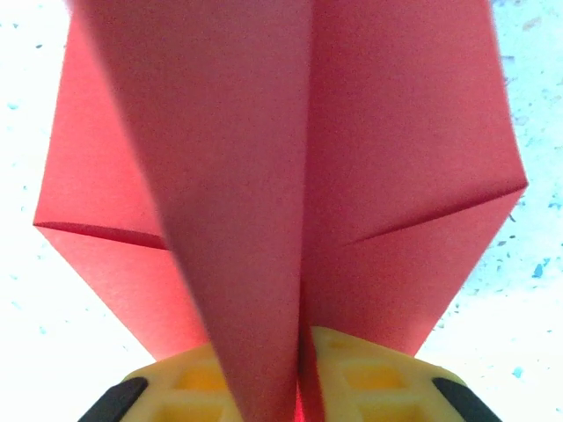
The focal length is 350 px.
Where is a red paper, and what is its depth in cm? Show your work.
Location: (374, 204)
Opposite edges: (37, 211), (508, 211)
Apparent size = 508 - 37 = 471 px
Actual size ≈ 10.6 cm
Distance = focal length * actual size / apparent size = 350 * 10.6 / 471 = 7.9 cm
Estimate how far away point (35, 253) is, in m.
0.086
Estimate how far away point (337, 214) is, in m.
0.074
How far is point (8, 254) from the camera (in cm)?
8.6
